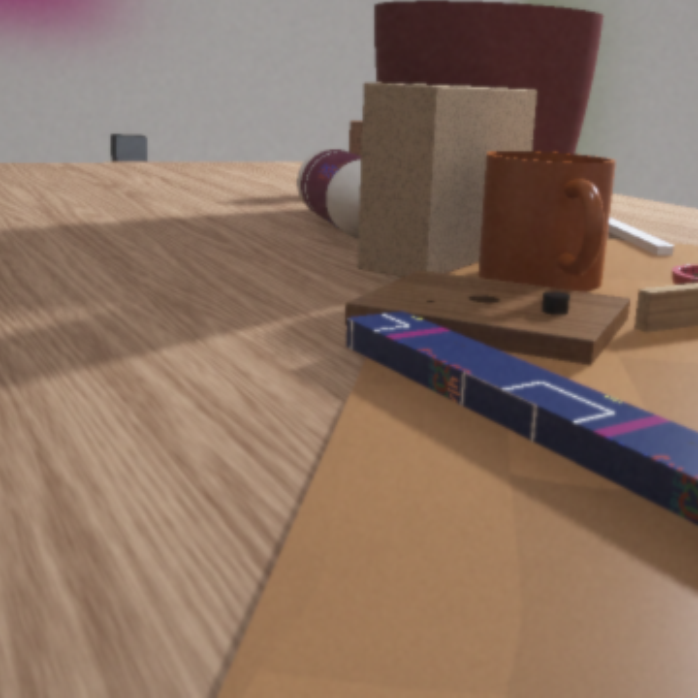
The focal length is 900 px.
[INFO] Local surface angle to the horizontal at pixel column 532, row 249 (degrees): 90 degrees
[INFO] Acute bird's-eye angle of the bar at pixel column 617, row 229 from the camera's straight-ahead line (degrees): 5 degrees
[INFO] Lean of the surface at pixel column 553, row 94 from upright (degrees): 7 degrees
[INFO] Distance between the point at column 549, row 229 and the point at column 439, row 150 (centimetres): 7.8 cm
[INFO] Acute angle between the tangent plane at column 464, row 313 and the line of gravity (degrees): 89 degrees
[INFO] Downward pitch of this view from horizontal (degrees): 17 degrees
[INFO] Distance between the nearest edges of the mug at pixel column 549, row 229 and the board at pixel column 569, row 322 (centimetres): 1.7 cm
